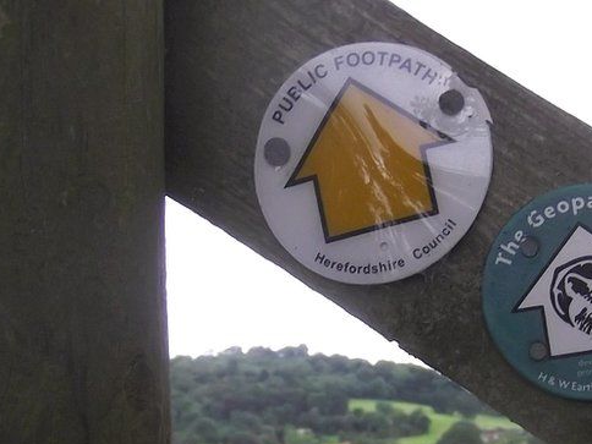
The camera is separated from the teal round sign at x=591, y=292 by 47.4 centimeters.
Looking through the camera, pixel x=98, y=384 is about 45.8 centimeters away.
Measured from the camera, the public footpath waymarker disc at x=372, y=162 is 49.0 centimeters away.
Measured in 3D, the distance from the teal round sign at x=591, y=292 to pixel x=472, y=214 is 4.8 centimeters.
